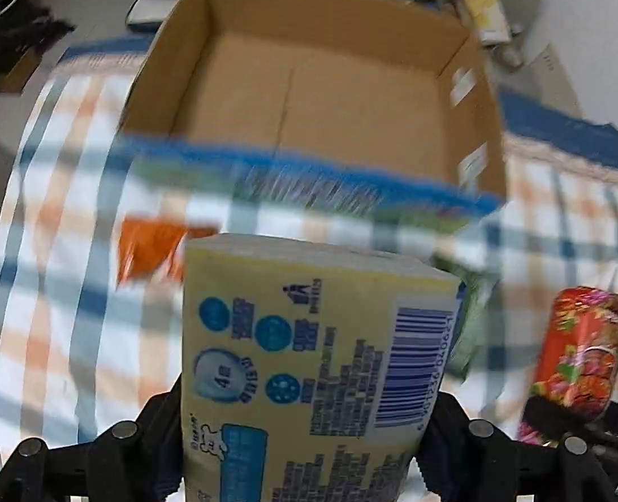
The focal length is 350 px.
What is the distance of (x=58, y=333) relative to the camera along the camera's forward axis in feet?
0.87

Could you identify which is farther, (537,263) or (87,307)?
(537,263)

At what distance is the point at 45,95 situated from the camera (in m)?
0.33

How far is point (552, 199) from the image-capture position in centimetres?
40.4

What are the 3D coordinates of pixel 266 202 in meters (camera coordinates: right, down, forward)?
(-0.042, -0.049, 0.340)

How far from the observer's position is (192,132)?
1.127ft

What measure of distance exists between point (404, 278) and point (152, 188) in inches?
12.45

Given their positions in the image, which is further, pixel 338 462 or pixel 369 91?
pixel 369 91

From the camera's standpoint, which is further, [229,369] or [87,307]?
[87,307]

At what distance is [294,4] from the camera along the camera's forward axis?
341 millimetres

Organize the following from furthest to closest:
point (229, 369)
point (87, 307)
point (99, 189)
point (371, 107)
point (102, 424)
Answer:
point (371, 107) > point (99, 189) > point (87, 307) > point (102, 424) > point (229, 369)

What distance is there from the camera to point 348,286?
2.71 inches

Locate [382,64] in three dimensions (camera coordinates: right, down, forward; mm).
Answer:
(99, -252, 412)

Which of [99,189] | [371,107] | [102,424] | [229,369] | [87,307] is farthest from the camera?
[371,107]

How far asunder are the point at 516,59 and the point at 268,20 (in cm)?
93.9

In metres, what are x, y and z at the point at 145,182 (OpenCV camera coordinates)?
(-0.166, -0.071, 0.322)

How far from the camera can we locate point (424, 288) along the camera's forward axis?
7.0 centimetres

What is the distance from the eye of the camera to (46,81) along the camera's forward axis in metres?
0.34

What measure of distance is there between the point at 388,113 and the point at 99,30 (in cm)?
160.7

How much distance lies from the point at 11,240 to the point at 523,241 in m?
0.61

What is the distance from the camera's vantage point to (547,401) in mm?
173

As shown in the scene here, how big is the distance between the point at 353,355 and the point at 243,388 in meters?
0.03

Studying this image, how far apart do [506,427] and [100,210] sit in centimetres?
50.4
